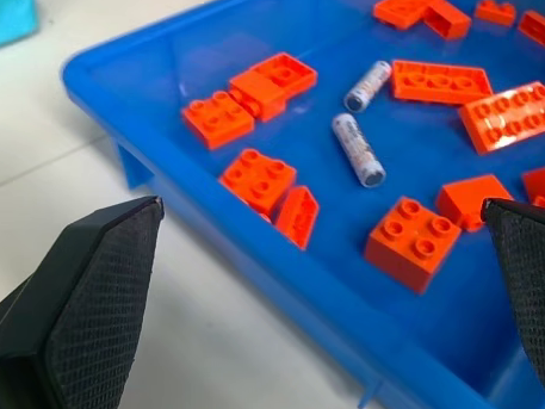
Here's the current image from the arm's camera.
Say which is nearer to the lens: pixel x=69, y=401 or pixel x=251, y=142. Tell me briefly.
In the depth comparison of pixel x=69, y=401 and pixel x=251, y=142, the closer one is pixel x=69, y=401.
Let me know the depth of pixel x=365, y=190. Tell me briefly.
Pixel x=365, y=190 lies at roughly 24.2 cm from the camera.
Tell which is farther away: pixel x=115, y=197 or pixel x=326, y=6. Tell me briefly.
Between pixel x=115, y=197 and pixel x=326, y=6, the greater distance from the camera belongs to pixel x=326, y=6.
nearer the camera? pixel x=381, y=404 or pixel x=100, y=183
Tell me briefly.
Depth-wise, of pixel x=381, y=404 and pixel x=100, y=183, the nearer is pixel x=381, y=404.
Can you estimate how far pixel x=381, y=404 is from pixel x=326, y=6? Tell me briefly.
Taking depth into account, pixel x=326, y=6 and pixel x=381, y=404 are 24.4 cm apart.
